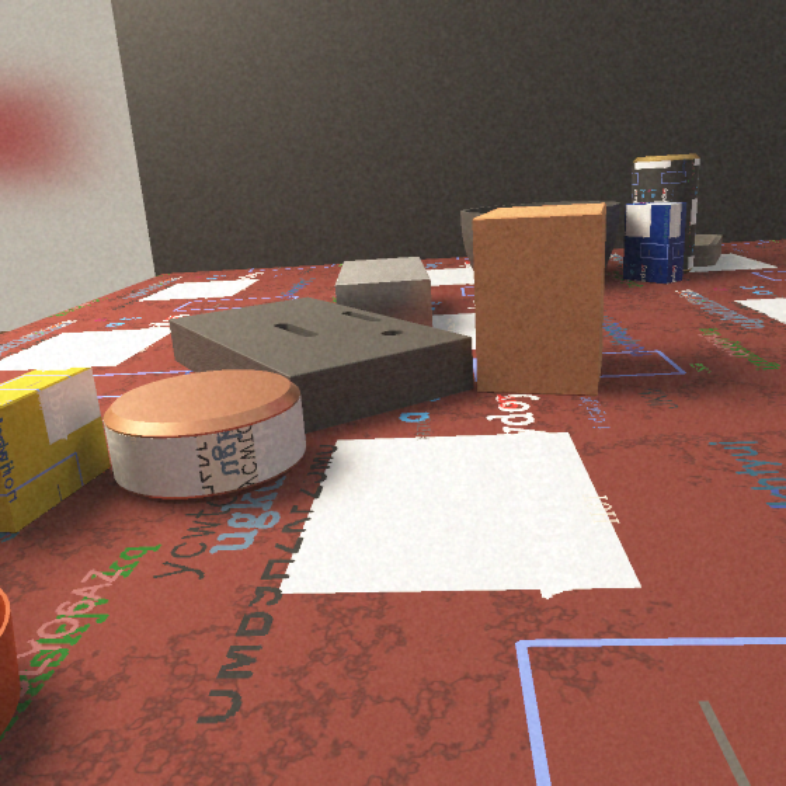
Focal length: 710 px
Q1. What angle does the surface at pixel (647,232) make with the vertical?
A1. 0 deg

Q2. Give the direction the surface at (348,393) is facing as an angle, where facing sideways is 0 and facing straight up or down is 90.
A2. 0 deg

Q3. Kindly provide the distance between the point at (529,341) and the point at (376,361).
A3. 3 inches

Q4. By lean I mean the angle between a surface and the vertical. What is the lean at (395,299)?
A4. 0 deg

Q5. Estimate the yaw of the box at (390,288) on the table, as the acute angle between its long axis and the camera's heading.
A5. 0 deg

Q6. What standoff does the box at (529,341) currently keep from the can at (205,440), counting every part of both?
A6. 4 inches

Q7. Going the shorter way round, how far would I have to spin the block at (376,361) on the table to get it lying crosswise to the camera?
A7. 57 deg

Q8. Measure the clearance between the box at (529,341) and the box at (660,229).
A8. 11 inches

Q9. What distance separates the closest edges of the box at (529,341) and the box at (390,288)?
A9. 4 inches

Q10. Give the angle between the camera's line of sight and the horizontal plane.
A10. 17 deg

